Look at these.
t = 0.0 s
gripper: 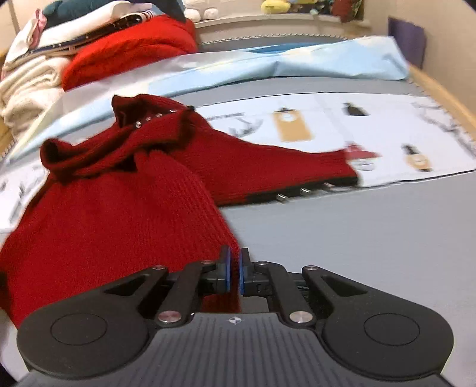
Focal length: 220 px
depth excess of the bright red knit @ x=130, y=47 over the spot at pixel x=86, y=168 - 27 centimetres.
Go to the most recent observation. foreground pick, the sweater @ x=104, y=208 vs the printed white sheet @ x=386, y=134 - The sweater.
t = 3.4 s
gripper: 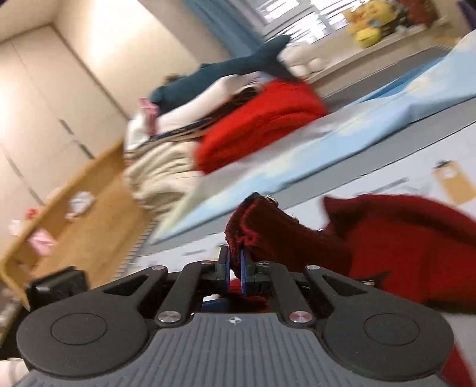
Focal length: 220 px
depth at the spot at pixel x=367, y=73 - 91 centimetres.
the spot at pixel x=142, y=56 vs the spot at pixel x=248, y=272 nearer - The spot at pixel x=248, y=272.
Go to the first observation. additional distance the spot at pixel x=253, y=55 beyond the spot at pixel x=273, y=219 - 39 centimetres.
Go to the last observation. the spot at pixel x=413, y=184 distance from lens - 34 centimetres.
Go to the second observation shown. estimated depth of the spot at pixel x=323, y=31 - 146 centimetres.
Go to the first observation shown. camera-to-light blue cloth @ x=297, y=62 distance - 57 centimetres.
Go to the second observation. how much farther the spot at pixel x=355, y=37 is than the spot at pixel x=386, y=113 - 34 centimetres.
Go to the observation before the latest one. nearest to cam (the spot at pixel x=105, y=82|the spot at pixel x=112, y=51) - The spot at pixel x=112, y=51.
